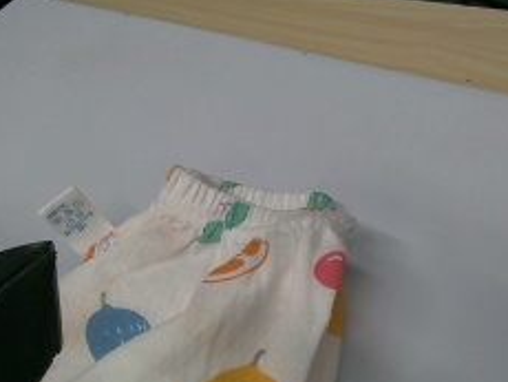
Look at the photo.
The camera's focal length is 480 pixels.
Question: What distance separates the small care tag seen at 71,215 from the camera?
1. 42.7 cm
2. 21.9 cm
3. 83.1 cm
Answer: 2.

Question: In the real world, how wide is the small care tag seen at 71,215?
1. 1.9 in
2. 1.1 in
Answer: 2.

